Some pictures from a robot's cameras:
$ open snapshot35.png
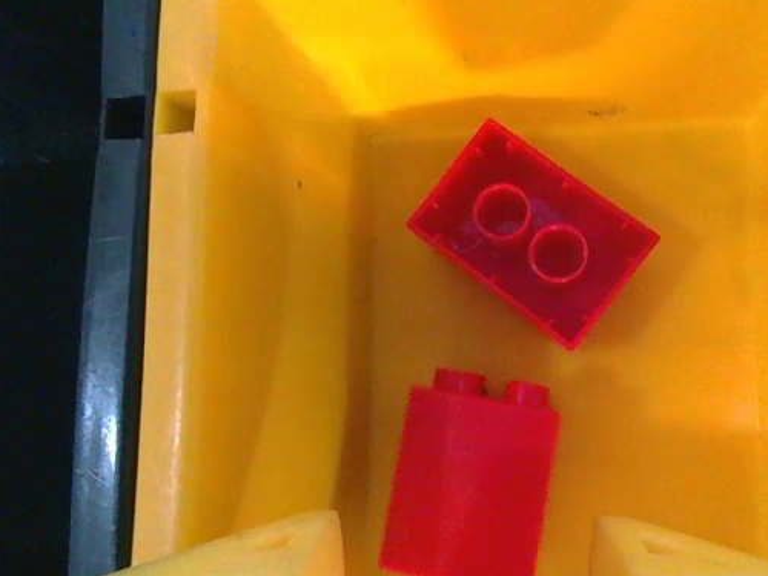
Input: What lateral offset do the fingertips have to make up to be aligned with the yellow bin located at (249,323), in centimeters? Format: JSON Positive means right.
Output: {"right_cm": -3.7}
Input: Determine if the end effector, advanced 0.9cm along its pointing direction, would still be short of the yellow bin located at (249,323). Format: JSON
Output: {"result": true}
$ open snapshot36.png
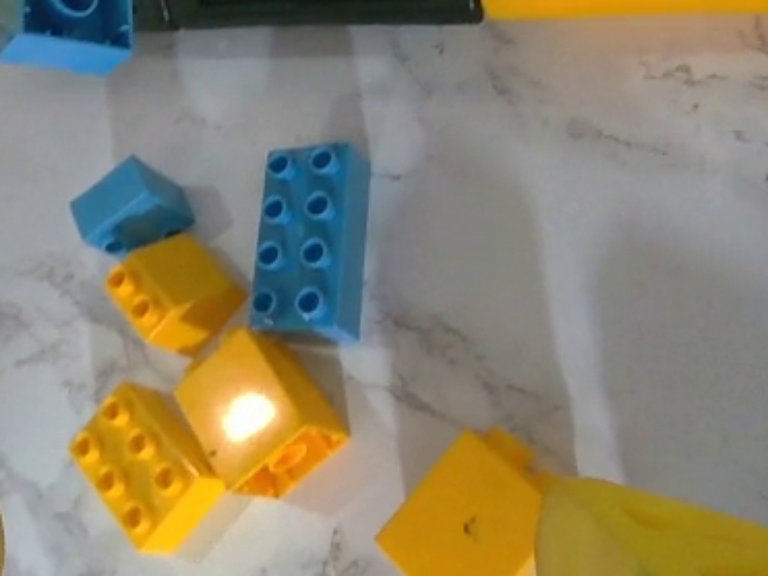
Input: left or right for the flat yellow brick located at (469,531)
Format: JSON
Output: {"result": "right"}
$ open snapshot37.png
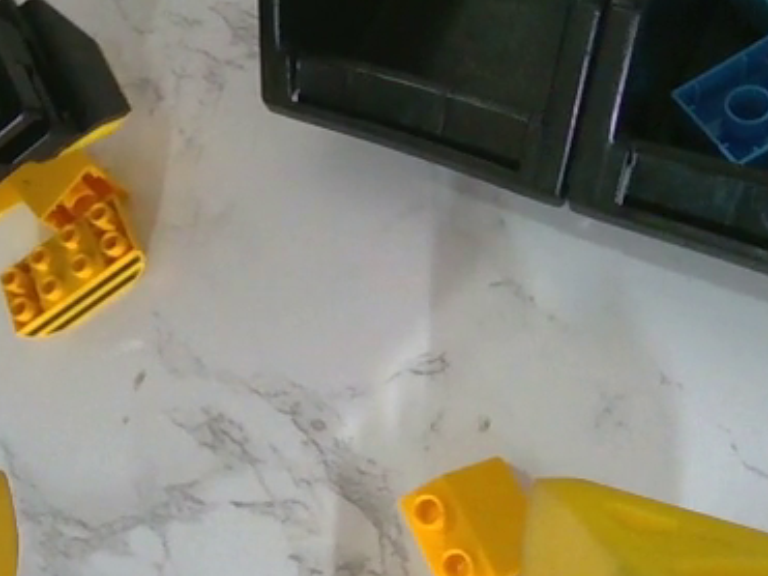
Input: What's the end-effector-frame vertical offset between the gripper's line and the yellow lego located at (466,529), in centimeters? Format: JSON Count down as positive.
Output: {"down_cm": 10.5}
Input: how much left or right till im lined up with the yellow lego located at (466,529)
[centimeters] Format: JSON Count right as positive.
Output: {"right_cm": 5.5}
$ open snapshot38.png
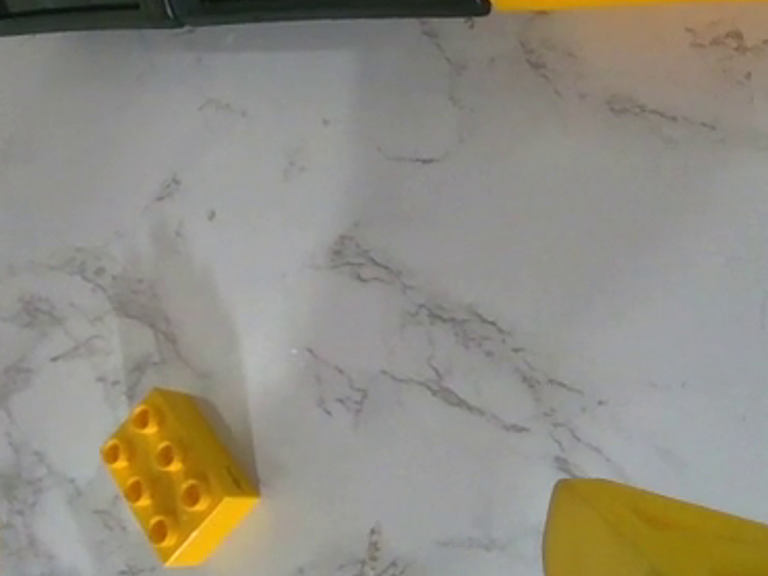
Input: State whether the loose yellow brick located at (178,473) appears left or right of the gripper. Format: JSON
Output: {"result": "left"}
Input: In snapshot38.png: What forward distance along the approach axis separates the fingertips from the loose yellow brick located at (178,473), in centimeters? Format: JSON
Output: {"result_cm": 13.0}
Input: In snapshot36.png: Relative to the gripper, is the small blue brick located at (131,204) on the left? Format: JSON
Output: {"result": true}
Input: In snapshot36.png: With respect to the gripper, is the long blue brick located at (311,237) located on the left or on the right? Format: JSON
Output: {"result": "right"}
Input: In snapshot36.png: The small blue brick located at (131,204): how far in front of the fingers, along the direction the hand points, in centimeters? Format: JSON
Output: {"result_cm": 19.3}
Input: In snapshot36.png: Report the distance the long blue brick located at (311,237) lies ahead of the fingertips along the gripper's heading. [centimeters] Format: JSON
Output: {"result_cm": 16.6}
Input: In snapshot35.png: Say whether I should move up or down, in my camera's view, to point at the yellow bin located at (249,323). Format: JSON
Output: {"result": "up"}
